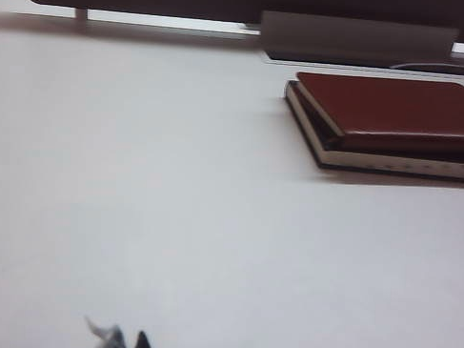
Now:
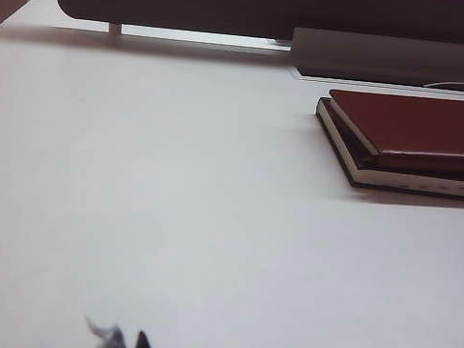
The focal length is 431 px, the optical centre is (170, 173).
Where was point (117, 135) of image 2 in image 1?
[85, 124]
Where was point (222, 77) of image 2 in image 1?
[191, 62]
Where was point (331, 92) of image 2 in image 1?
[298, 74]
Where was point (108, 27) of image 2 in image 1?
[74, 12]
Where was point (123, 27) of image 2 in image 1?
[90, 12]
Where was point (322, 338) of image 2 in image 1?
[290, 318]
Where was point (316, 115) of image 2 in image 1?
[285, 99]
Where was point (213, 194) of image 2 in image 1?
[183, 180]
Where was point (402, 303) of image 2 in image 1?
[367, 280]
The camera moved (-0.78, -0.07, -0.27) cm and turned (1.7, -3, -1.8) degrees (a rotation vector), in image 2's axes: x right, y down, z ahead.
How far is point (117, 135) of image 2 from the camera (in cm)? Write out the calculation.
Same point in image 1: (85, 124)
Lens distortion: small
With the camera's turn undone = (85, 124) rotated by (-1.7, 3, 1.8) degrees = (110, 135)
Shift in x = 110 - 117 = -7 px, too small to triangulate
Estimated depth ≈ 46.8 cm
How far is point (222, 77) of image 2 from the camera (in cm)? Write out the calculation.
Same point in image 1: (191, 62)
Lens distortion: small
With the camera's turn undone = (191, 62) rotated by (-1.7, 3, 1.8) degrees = (217, 76)
Shift in x = 217 - 222 = -5 px, too small to triangulate
Estimated depth ≈ 65.5 cm
